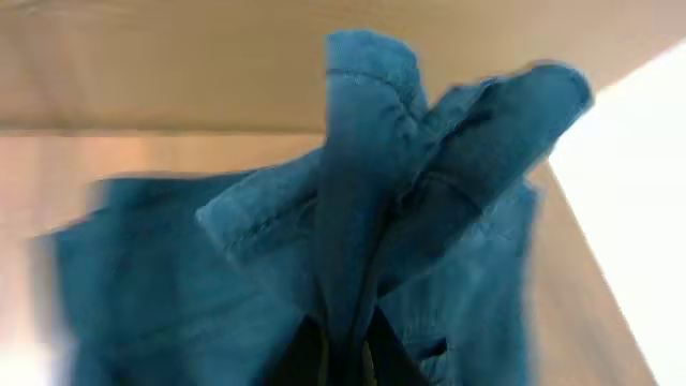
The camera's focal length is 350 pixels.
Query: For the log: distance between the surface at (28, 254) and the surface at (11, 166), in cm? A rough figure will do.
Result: Approximately 7cm.
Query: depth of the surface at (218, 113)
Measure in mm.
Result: Approximately 296mm.
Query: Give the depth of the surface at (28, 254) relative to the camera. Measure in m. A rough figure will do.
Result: Approximately 0.22m.
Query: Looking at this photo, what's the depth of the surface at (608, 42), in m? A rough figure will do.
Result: Approximately 0.33m.
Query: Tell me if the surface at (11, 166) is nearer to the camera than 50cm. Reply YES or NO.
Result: YES.
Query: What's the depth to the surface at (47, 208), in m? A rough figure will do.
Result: Approximately 0.24m.
